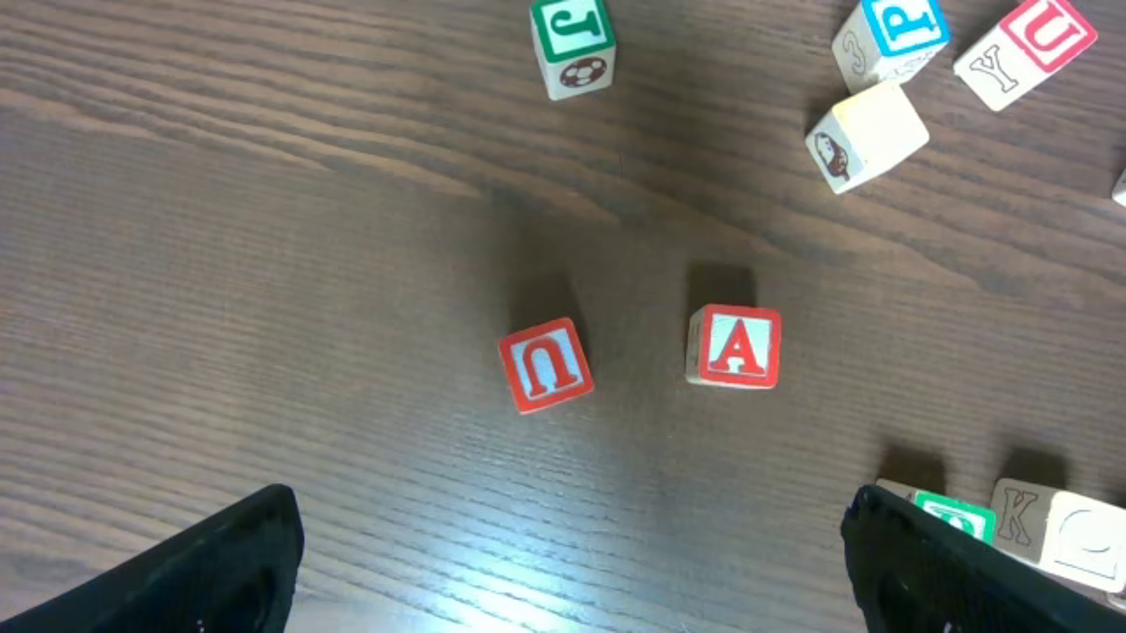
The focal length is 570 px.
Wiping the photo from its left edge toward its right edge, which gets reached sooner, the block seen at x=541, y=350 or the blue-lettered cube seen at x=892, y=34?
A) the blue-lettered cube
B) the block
B) the block
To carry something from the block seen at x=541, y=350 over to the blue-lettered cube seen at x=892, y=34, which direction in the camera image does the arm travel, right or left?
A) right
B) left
A) right
